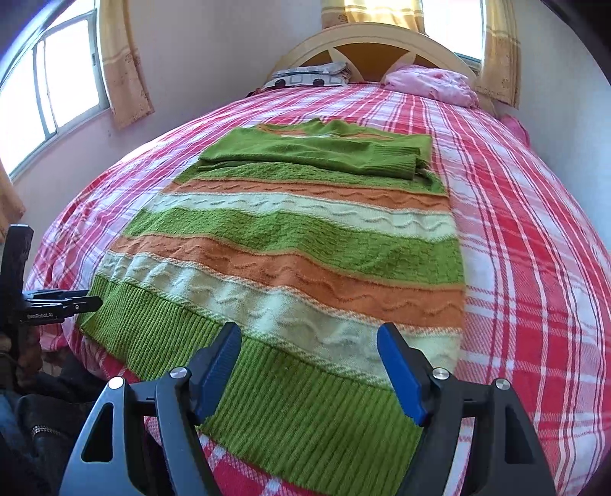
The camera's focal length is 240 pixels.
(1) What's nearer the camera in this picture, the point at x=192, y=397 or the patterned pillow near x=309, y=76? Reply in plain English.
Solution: The nearer to the camera, of the point at x=192, y=397 and the patterned pillow near x=309, y=76, is the point at x=192, y=397.
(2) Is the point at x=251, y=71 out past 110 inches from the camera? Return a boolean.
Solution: false
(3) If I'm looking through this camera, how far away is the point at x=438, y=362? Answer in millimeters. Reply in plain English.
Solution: Measured from the camera, the point at x=438, y=362 is 117 millimeters away.
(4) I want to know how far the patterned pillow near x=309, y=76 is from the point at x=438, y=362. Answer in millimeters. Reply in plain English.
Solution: The actual distance between the patterned pillow near x=309, y=76 and the point at x=438, y=362 is close to 1704 millimeters.
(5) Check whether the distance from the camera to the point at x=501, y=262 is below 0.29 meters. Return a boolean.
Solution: true
